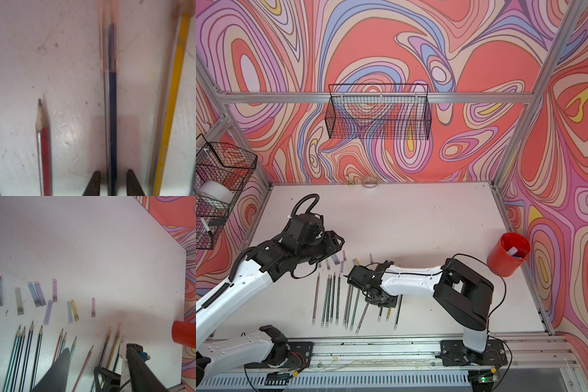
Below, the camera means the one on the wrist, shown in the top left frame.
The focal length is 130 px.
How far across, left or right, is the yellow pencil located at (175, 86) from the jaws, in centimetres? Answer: 3.4 centimetres right
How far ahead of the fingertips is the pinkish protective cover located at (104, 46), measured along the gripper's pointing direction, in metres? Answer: 0.014 metres
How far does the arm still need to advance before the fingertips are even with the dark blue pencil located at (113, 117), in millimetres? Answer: 6 millimetres
